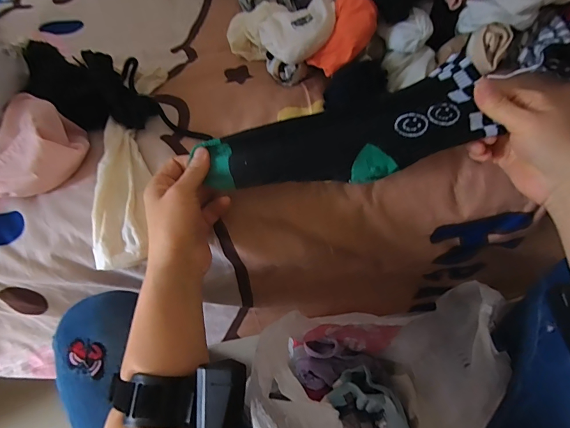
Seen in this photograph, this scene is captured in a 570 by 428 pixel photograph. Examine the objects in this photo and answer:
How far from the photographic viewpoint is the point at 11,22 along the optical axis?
58.4 cm

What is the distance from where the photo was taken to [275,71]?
1.516ft

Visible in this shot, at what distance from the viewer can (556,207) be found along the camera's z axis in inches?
12.70

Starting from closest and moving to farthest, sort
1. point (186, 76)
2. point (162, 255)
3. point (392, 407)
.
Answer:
point (162, 255)
point (186, 76)
point (392, 407)

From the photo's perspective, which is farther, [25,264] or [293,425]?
[293,425]

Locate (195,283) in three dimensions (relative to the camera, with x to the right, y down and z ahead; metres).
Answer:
(-0.079, 0.061, 0.323)

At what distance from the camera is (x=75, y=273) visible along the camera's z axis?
0.393 meters

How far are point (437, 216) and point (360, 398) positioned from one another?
37.3 cm

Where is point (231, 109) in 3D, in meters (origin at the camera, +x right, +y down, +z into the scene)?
(-0.066, -0.127, 0.448)

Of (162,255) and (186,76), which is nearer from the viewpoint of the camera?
(162,255)

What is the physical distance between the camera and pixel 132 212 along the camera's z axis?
14.60 inches

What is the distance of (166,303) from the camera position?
29.9 centimetres

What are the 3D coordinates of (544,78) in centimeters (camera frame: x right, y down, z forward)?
(30.4, -15.9, 44.1)

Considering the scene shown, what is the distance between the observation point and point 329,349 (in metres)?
0.657

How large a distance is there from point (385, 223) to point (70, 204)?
0.341 m

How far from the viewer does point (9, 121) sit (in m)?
0.376

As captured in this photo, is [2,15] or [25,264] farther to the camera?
[2,15]

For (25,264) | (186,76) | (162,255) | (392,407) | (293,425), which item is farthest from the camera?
(392,407)

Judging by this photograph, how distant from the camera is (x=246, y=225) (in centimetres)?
38.8

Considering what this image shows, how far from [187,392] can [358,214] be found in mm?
237

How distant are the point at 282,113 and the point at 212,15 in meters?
0.272

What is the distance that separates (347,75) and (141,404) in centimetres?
39.0

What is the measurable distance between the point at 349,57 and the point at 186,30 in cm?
28.8
